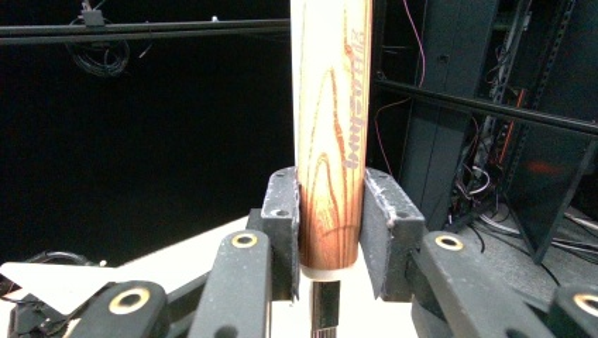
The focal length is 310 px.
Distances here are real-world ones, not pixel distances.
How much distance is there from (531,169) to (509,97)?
1.227 ft

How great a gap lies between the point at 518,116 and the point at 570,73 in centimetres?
60.6

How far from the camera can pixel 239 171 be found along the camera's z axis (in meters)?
1.284

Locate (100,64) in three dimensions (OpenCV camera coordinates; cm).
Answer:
(-56.2, -30.3, 86.6)

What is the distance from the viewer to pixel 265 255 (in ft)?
0.215

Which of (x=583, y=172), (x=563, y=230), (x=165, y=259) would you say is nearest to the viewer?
(x=165, y=259)

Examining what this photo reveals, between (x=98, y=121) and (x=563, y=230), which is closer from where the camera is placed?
(x=98, y=121)

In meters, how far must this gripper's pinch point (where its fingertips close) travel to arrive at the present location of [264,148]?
1.221

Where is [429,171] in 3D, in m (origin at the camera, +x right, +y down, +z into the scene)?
(0.623, 0.005, 1.445)

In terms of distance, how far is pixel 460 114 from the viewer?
4.058 feet

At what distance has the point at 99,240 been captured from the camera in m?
1.055

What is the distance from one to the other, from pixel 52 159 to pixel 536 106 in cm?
197.2

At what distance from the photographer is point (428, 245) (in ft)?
0.227

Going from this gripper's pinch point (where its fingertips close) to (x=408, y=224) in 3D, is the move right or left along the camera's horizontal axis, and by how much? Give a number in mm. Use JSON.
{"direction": "right", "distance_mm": 18}

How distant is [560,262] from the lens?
142.2cm

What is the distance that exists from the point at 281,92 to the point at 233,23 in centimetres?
34.2

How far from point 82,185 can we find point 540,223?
1.766m

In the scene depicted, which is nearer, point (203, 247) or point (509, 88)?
point (203, 247)

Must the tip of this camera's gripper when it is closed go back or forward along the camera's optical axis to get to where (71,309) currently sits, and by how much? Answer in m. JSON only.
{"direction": "forward", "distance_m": 0.191}

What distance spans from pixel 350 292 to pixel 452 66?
106.2 cm

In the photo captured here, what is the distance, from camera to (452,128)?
1.286m

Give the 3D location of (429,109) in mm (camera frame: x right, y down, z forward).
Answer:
(576, -267, 1334)

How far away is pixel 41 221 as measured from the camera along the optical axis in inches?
36.78

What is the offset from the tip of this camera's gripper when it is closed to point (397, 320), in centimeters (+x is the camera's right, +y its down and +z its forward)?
(12.7, 19.8, 30.5)

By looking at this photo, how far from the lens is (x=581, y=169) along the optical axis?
1.071 meters

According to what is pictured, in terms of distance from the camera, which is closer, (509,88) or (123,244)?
(123,244)

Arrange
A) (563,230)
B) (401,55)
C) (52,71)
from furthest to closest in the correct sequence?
(563,230) → (401,55) → (52,71)
